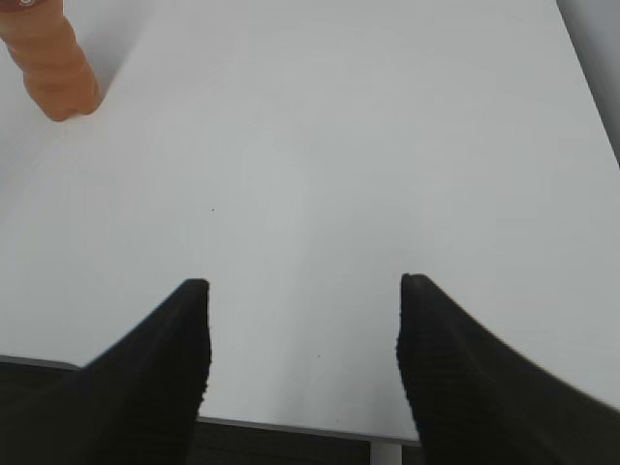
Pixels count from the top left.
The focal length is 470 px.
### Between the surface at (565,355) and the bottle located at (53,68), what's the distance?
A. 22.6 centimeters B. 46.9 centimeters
B

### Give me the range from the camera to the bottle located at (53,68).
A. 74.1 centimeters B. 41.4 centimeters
B

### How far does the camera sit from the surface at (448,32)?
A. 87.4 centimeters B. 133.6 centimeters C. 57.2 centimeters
C

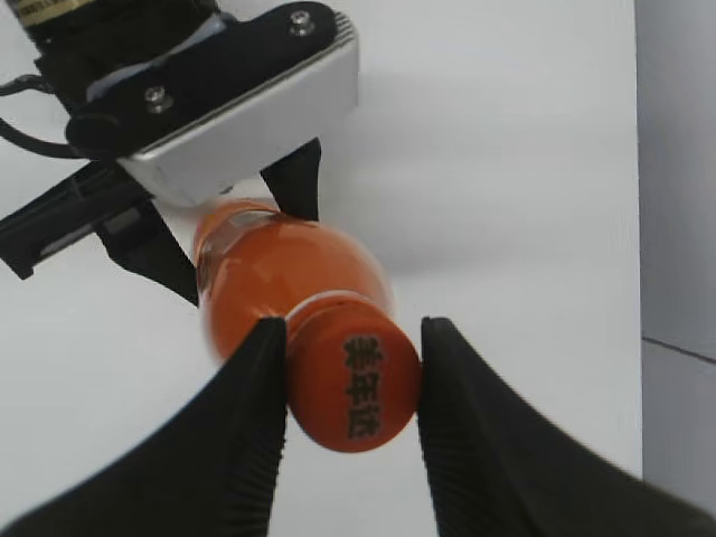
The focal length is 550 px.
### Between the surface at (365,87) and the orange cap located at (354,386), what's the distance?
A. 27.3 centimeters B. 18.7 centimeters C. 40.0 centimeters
A

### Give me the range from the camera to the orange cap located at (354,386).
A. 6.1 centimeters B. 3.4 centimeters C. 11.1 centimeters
C

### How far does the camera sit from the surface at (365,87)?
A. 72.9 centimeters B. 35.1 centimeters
B

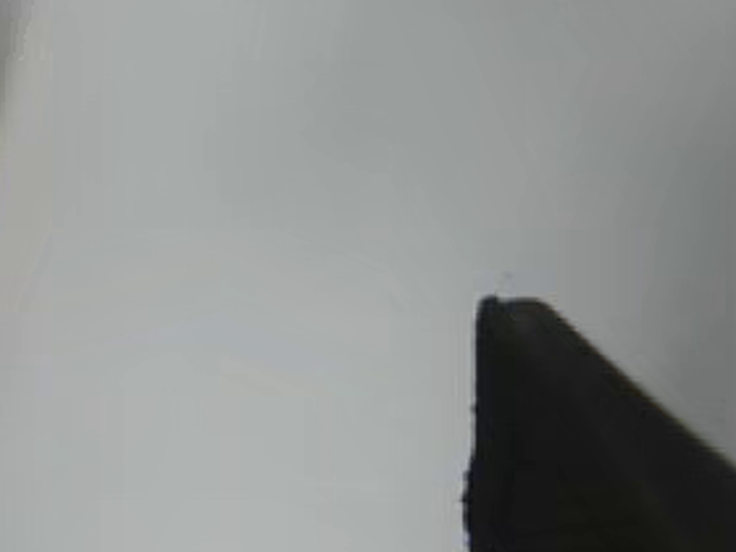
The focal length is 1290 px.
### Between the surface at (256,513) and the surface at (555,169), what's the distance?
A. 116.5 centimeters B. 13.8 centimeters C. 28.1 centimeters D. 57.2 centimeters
B

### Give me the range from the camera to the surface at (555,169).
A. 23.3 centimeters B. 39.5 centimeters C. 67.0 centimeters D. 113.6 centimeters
B

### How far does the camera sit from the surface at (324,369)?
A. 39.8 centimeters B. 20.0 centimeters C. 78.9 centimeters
A

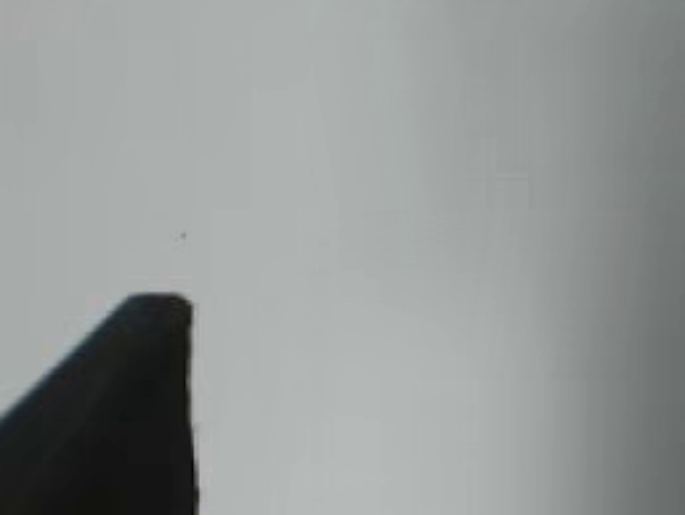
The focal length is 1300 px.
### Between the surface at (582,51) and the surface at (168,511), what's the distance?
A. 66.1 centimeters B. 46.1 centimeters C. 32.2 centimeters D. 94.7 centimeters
C

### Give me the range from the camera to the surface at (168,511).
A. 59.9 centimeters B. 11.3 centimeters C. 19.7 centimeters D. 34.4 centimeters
B

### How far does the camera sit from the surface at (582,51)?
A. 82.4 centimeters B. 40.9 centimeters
B

